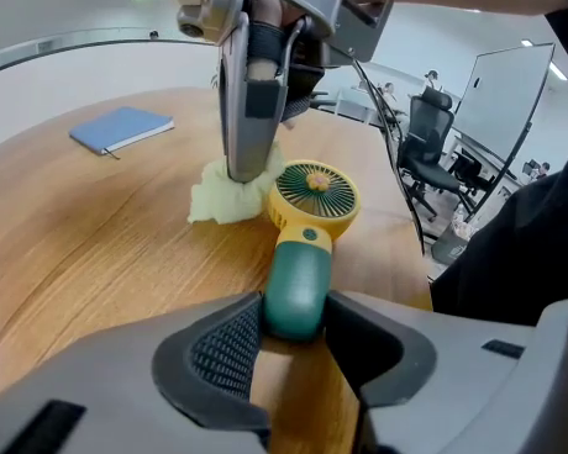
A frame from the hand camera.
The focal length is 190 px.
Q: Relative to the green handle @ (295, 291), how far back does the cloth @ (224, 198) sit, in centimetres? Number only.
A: 3.6
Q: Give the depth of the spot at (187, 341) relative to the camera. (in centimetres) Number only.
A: 6.2
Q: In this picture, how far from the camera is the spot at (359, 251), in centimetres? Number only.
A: 16.5
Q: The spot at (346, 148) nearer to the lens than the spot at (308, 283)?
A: No.
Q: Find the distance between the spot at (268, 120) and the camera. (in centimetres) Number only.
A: 10.2
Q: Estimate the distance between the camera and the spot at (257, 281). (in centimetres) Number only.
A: 12.8
